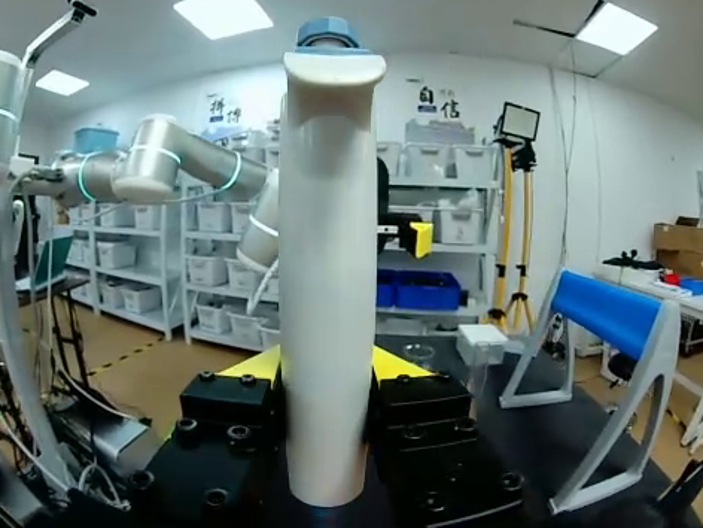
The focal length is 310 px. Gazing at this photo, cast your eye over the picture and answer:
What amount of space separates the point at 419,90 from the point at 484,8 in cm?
96.2

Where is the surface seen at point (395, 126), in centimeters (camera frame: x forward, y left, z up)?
(241.9, -38.0, 113.4)

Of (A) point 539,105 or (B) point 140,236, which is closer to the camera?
(A) point 539,105

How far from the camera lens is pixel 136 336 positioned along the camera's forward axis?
231.8cm

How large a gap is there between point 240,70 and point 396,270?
2.434 meters

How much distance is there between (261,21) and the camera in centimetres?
178.5

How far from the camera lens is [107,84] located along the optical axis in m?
2.362

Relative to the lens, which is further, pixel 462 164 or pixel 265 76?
pixel 265 76

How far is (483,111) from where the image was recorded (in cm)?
229.0

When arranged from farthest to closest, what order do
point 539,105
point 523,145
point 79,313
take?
point 79,313 > point 539,105 > point 523,145

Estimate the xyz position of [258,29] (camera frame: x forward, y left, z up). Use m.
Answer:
(1.939, 0.729, 1.887)

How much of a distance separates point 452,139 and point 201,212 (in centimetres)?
212.2

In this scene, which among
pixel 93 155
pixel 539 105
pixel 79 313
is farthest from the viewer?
pixel 79 313

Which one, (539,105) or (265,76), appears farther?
(265,76)

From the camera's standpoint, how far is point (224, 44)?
2101mm

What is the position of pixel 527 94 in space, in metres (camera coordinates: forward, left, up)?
(2.197, -1.627, 1.455)

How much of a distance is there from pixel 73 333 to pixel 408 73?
307.1cm

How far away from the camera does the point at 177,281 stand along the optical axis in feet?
8.591

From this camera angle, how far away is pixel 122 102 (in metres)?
2.786

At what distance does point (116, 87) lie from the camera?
8.202 ft

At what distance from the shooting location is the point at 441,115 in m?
2.349

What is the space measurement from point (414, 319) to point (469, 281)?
1.917 feet

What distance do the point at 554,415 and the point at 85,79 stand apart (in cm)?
435.6
